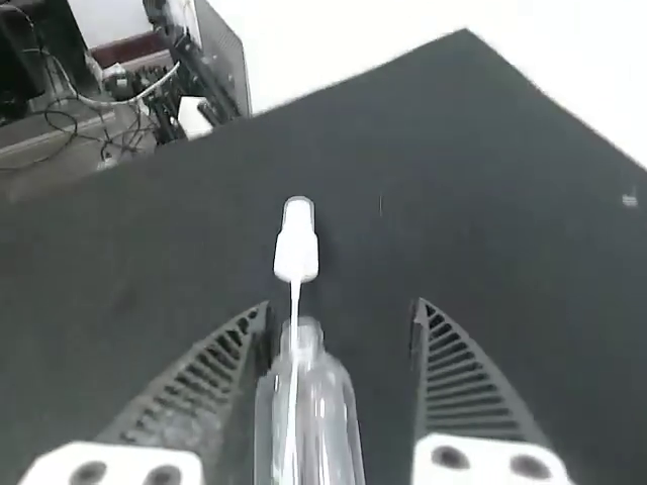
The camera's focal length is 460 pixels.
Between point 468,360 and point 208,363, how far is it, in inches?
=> 2.3
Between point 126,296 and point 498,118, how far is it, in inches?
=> 9.6
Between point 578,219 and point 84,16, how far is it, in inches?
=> 58.2
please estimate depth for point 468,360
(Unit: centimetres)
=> 10.4
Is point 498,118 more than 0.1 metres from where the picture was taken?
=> Yep
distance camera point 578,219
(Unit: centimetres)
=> 25.1
